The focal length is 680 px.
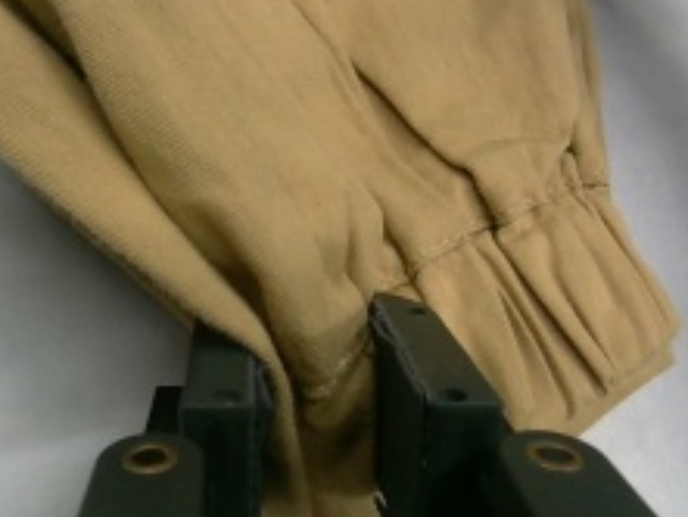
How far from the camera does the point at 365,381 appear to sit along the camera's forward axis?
9.7cm

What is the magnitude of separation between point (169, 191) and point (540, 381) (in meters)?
0.093

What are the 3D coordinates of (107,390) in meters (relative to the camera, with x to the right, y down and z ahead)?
(-0.040, 0.022, 0.110)

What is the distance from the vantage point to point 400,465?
83 mm

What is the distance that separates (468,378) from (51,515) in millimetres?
68

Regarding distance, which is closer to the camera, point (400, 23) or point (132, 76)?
point (132, 76)

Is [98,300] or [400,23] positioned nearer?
[98,300]

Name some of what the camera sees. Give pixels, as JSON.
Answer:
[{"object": "fabric", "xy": [297, 116]}]

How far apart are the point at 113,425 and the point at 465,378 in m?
0.061

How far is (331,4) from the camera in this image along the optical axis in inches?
5.44

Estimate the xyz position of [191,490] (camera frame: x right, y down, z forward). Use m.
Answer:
(-0.015, 0.022, 0.062)

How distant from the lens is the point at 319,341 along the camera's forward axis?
0.093 meters

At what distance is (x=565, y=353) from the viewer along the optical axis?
5.76 inches

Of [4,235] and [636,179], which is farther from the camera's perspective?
[636,179]

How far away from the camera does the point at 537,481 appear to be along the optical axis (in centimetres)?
6.8

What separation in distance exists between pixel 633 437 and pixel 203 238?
0.145 metres

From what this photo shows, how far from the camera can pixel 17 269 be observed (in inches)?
4.21

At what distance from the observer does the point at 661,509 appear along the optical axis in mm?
185
